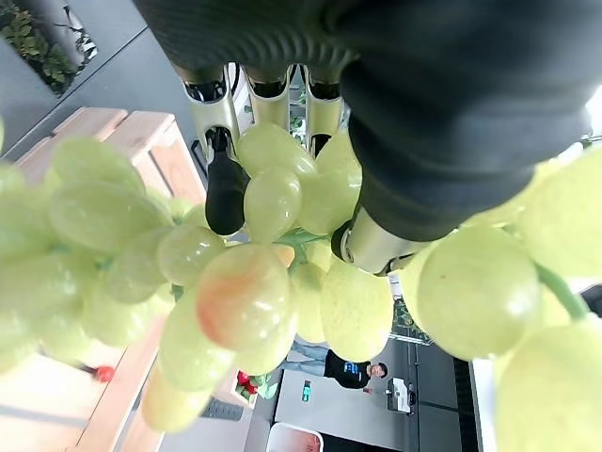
Depth to pixel (419,241), please. (Unit: centimeters) Answer in a sentence. Answer: The distance from the camera to pixel (419,241) is 8 centimeters.
For this image, determine the depth of pixel (213,176). (Unit: centimeters) Answer in a sentence. Answer: The z-distance from the camera to pixel (213,176) is 12 centimeters.
Is pixel (456,296) nearer to the point the photo was taken from than pixel (66,265)? Reply YES or NO. Answer: YES
how far away is pixel (309,38) from the camera in this shot
(Unit: centimeters) Answer in a sentence. Answer: The z-distance from the camera to pixel (309,38) is 6 centimeters.
i need the depth for pixel (530,293)
(Unit: centimeters) Answer in a sentence. Answer: From the viewpoint of this photo, pixel (530,293) is 8 centimeters away.
Could you estimate how far pixel (534,227) is from the camera? (Unit: centimeters) Answer in a sentence. Answer: The camera is separated from pixel (534,227) by 9 centimeters.
